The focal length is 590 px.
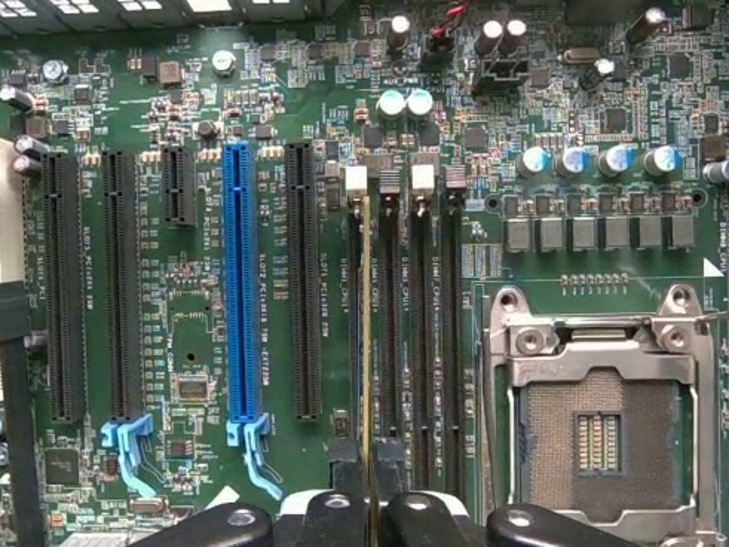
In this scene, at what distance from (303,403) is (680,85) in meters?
0.163

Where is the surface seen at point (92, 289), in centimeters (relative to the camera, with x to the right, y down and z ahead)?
(-9.4, 0.5, 19.8)

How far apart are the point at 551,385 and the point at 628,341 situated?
0.029 metres

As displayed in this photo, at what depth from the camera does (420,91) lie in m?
0.189

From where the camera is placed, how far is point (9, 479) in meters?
0.191

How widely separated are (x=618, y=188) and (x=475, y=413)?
0.089 m

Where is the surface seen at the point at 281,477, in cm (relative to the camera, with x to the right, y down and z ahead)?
(-2.9, 7.0, 19.9)

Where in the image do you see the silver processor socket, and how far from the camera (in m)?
(600, 421), 0.196 m

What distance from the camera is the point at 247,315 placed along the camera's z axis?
191mm

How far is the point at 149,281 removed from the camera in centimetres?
19.8

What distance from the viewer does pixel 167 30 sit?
196 millimetres

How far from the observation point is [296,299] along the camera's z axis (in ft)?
0.636

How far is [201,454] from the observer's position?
199 mm

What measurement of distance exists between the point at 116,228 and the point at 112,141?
0.101ft

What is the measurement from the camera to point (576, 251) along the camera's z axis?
19.7cm

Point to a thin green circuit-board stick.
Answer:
(367, 341)
